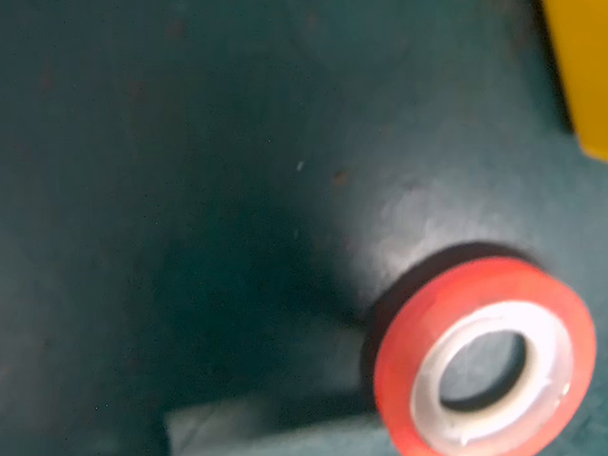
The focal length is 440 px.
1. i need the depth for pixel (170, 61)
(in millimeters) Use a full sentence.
The estimated depth of pixel (170, 61) from the camera is 72 millimeters.
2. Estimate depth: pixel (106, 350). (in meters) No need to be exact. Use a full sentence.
Looking through the camera, pixel (106, 350) is about 0.09 meters away.
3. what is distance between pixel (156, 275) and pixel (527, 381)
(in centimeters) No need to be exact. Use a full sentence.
The Euclidean distance from pixel (156, 275) to pixel (527, 381) measures 9 centimeters.
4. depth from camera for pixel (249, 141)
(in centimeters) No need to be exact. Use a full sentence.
The camera sees pixel (249, 141) at a depth of 8 centimeters.
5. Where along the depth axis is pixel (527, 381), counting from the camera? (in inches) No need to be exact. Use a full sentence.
The estimated depth of pixel (527, 381) from the camera is 4 inches.
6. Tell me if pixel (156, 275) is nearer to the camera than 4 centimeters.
No
